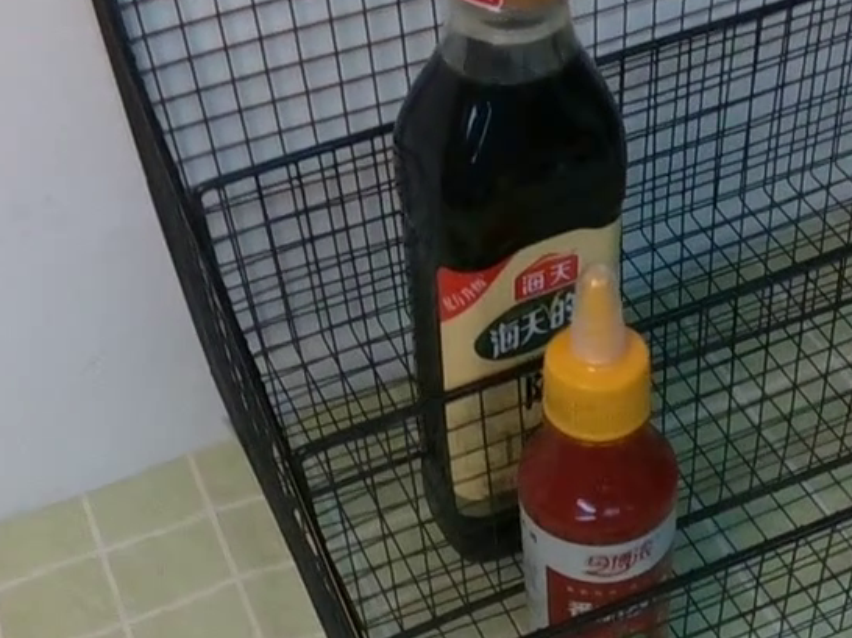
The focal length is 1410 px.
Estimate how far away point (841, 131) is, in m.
0.668
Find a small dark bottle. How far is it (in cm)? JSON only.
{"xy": [506, 136], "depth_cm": 39.4}
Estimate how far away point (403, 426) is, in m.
0.633
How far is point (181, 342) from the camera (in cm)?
59.4
